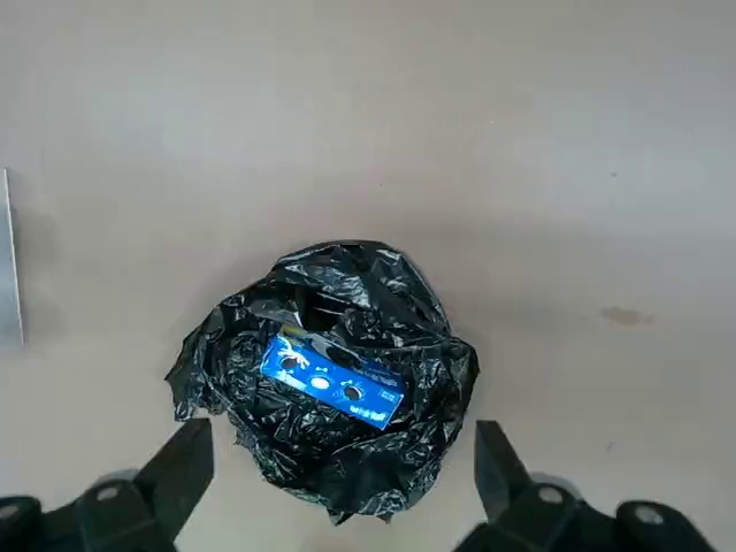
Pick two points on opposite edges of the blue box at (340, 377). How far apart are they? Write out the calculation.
Actual size ≈ 17.8 cm
Opposite edges: (268, 343), (398, 405)
Size in the image = sqrt((398 - 268)^2 + (405 - 343)^2) = 144 px
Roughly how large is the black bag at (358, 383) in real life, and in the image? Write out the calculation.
Actual size ≈ 34.0 cm
Opposite edges: (231, 297), (450, 445)
Size in the image = sqrt((450 - 231)^2 + (445 - 297)^2) = 264 px
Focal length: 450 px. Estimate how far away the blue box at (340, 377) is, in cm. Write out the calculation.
Distance from the camera = focal length * actual size / size in the image = 450 * 17.8 / 144 = 55.6 cm
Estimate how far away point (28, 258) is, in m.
0.562
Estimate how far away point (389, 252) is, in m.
0.550
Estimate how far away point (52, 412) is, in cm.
61.3
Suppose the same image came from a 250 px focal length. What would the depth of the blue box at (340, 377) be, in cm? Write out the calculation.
Distance from the camera = focal length * actual size / size in the image = 250 * 17.8 / 144 = 30.9 cm
